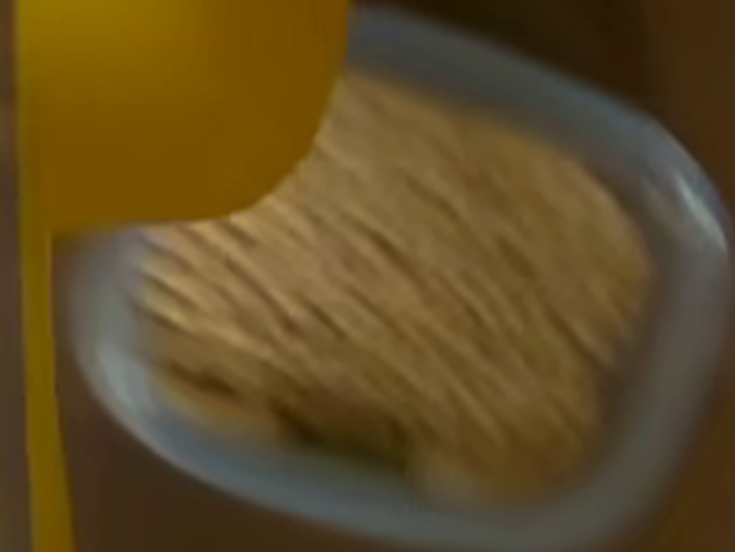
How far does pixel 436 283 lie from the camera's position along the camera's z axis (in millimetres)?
330

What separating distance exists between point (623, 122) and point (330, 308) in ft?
0.28

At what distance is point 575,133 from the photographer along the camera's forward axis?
333 mm

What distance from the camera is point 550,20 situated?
39.7cm

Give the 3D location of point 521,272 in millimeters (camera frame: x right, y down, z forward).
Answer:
(38, -1, 341)

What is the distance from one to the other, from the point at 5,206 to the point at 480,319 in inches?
5.28

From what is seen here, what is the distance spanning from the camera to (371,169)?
0.32m

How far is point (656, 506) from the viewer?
0.45 m

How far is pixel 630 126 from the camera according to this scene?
329mm

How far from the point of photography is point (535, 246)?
34.1 centimetres

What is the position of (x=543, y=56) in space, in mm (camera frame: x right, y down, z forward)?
(50, -67, 397)

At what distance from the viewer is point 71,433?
0.34 meters

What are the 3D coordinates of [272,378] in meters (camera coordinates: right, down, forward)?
(-0.025, 0.026, 0.307)

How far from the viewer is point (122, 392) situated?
10.63 inches

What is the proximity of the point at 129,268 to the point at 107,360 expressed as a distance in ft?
0.07
